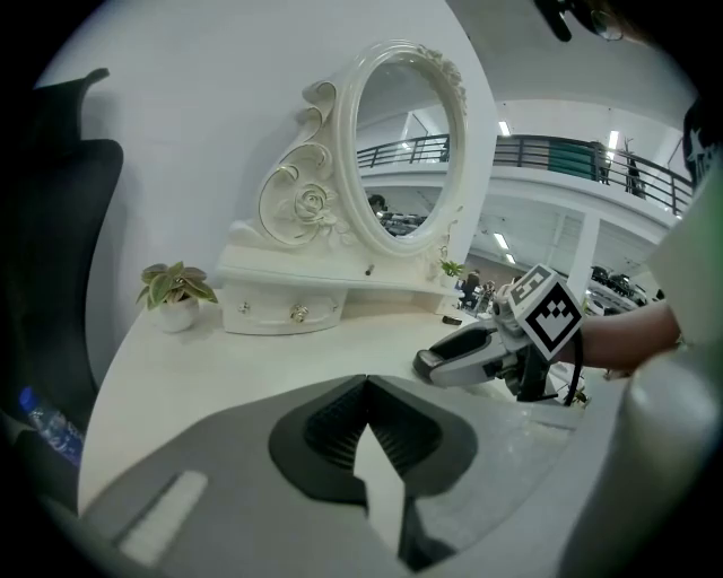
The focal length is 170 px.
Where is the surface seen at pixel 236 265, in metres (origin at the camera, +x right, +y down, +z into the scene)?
(-0.135, -0.027, 0.158)

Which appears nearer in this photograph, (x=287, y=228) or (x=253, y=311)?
(x=253, y=311)

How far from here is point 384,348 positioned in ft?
0.885

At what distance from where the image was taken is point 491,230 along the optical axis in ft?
11.242

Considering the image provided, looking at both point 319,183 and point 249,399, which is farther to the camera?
point 319,183

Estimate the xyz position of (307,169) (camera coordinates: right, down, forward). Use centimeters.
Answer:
(-9.5, -21.2, 25.3)

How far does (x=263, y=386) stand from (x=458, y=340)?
258 mm

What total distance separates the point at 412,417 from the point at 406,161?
4868mm

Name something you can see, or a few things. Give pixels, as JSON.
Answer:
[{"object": "ornate white oval mirror", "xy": [401, 147]}]

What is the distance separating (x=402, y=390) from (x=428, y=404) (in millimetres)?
19

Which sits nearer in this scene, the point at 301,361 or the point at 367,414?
the point at 367,414

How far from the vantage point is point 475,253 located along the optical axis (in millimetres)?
4067

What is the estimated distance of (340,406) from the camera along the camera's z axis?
0.074 metres

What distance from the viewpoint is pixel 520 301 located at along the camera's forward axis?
0.142m

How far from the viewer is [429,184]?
9.872ft

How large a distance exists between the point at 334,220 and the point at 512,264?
4920mm

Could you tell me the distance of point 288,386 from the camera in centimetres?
14.9

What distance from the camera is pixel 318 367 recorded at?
7.38 inches
